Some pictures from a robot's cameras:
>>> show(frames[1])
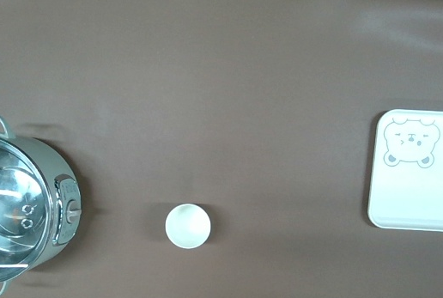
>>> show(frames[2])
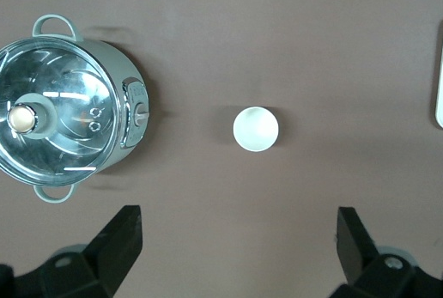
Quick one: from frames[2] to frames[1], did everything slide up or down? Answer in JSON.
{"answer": "down"}

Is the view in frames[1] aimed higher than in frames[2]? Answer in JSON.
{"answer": "yes"}

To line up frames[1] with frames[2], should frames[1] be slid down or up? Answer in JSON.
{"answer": "up"}

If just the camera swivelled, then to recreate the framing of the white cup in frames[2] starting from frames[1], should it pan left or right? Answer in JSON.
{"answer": "left"}

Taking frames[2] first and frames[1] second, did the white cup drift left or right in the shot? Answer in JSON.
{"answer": "left"}

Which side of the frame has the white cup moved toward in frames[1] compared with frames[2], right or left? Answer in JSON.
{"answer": "left"}

